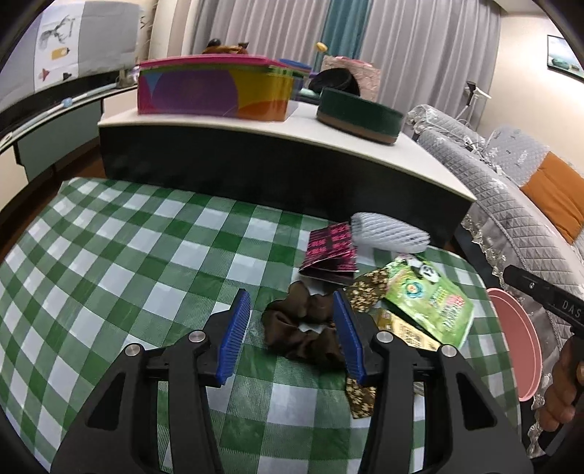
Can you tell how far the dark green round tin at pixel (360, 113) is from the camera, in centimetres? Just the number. 27.1
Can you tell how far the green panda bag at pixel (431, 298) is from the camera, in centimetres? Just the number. 19.5
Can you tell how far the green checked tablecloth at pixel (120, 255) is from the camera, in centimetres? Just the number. 18.3
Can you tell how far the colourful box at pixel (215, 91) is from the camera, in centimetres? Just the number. 22.9
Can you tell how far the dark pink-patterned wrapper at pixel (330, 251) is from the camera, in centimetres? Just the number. 21.1
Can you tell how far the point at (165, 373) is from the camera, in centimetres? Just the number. 6.3
